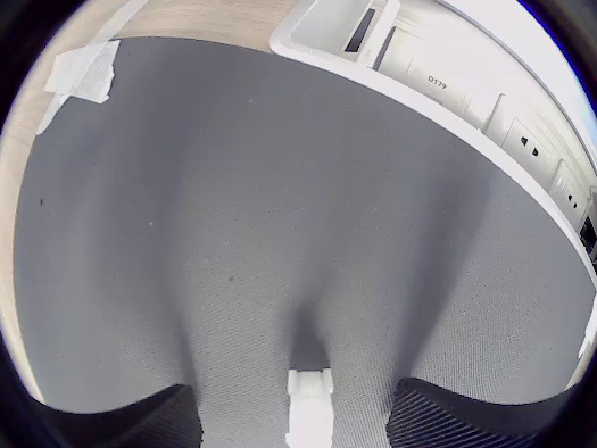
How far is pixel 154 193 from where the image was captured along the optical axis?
0.082 m

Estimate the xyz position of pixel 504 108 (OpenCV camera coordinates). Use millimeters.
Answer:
(147, -85, 161)

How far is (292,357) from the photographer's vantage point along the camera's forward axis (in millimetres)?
81

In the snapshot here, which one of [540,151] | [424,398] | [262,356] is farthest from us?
[540,151]

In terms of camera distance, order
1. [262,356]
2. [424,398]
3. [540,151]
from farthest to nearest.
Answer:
[540,151] > [262,356] > [424,398]

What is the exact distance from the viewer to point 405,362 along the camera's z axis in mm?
80

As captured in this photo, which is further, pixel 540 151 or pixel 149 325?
pixel 540 151

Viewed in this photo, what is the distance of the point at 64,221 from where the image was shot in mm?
83

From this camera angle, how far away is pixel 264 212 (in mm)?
82

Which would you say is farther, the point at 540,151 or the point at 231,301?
the point at 540,151

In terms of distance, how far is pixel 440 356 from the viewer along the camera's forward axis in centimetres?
8.0

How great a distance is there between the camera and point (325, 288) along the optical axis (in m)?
0.081

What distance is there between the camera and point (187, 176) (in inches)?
3.24

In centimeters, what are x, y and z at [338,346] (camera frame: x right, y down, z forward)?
(1.1, 3.3, 8.1)

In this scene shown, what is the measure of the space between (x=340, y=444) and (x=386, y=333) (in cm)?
4.5

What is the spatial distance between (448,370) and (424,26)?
17.1 cm

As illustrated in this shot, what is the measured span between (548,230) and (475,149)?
4.8 centimetres

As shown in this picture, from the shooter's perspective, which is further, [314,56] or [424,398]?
[314,56]

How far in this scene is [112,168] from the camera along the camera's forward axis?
0.272ft

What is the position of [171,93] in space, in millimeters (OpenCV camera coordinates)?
(-40, -41, 83)

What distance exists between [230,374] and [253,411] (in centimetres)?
1.5

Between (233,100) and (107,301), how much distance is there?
2.92 inches

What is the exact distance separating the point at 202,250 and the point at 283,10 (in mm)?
84
